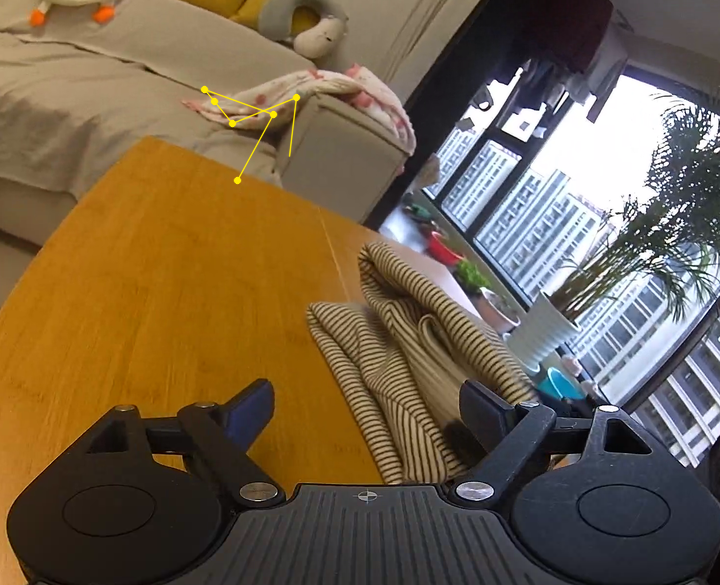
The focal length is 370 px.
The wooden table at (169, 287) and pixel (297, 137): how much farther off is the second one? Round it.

51 centimetres

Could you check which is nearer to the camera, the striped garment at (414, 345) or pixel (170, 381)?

pixel (170, 381)

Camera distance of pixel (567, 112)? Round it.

241 centimetres

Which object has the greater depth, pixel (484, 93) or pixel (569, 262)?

pixel (569, 262)

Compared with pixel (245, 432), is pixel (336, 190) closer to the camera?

no

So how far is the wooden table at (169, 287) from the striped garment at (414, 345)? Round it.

17 centimetres

